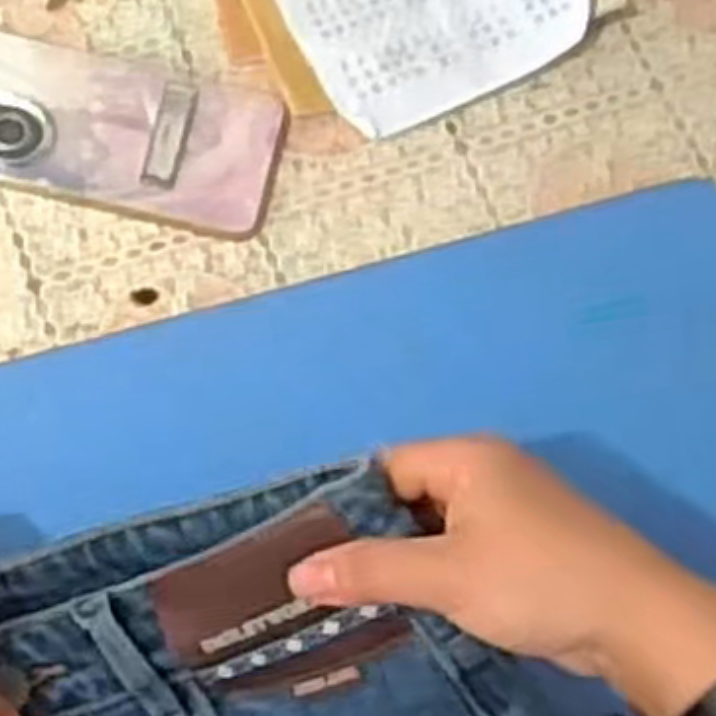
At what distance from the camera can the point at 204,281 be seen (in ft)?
2.09

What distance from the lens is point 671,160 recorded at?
27.28 inches

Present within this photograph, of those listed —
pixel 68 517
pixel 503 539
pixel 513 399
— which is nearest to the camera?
pixel 503 539

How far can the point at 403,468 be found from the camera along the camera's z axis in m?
0.47

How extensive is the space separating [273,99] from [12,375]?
18.3 centimetres

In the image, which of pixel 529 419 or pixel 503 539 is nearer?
pixel 503 539

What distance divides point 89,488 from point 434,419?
6.20 inches

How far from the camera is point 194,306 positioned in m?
0.64

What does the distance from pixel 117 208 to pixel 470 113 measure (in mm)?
182

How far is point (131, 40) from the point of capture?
26.60 inches

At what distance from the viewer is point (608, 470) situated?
2.062 ft

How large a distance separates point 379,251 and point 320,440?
9.8 cm

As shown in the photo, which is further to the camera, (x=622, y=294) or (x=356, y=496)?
(x=622, y=294)

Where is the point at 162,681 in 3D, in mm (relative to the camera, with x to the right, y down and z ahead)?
(-70, 116, 498)

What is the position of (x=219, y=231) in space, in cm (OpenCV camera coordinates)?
(-6.4, -5.9, 64.3)

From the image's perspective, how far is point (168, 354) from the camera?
0.63 m

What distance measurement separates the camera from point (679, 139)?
0.70 m

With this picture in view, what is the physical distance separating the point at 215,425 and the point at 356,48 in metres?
0.20

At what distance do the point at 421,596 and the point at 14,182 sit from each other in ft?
1.01

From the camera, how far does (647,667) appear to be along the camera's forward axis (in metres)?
0.42

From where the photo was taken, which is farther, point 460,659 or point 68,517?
point 68,517

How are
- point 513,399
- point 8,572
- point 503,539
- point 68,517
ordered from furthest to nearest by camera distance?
point 513,399 > point 68,517 > point 8,572 > point 503,539

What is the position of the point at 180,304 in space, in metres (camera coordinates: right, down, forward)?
(-0.082, -0.024, 0.634)
